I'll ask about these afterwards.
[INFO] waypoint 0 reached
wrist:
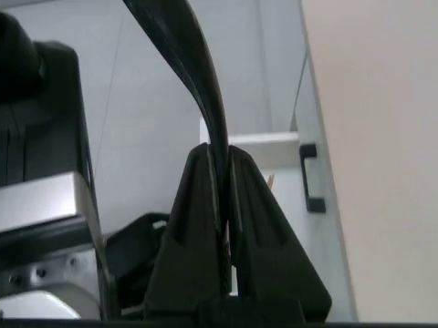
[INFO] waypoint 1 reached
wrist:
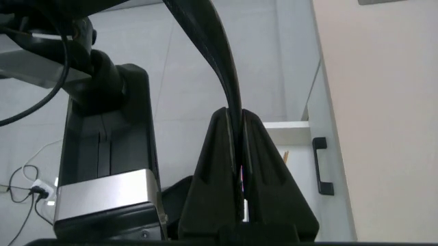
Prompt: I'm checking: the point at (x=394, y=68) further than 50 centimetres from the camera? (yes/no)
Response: No

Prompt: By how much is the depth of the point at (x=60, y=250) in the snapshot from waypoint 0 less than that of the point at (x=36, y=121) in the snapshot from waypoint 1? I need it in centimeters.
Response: 120.1

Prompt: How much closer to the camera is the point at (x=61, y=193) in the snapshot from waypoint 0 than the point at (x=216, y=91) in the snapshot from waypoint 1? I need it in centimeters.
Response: 98.6

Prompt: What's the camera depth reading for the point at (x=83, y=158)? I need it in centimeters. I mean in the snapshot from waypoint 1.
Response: 35.5

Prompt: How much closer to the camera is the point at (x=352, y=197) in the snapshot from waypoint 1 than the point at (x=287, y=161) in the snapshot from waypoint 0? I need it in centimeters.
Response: 43.3

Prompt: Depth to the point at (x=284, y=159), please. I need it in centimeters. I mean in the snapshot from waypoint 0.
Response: 65.8

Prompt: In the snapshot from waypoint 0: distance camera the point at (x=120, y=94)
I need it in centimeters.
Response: 140.6

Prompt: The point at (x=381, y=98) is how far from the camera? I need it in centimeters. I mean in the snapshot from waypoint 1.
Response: 27.6

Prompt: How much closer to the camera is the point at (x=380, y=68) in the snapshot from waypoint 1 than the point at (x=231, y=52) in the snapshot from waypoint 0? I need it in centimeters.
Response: 100.2

